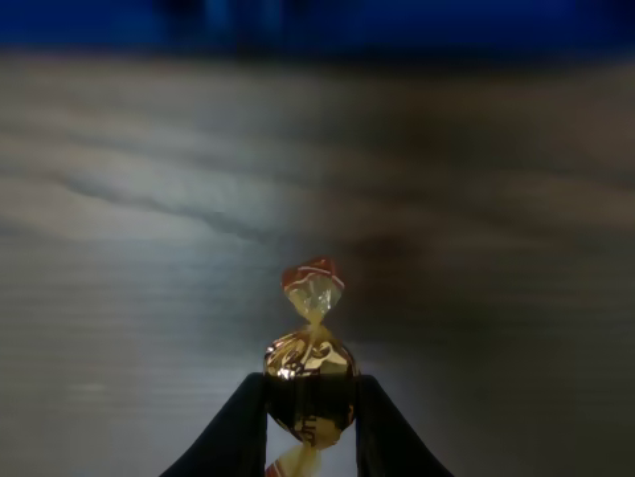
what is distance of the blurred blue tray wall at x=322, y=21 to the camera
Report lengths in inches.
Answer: approximately 5.2in
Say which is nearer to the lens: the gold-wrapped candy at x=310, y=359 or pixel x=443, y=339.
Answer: the gold-wrapped candy at x=310, y=359
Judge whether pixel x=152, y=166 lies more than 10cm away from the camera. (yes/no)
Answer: yes
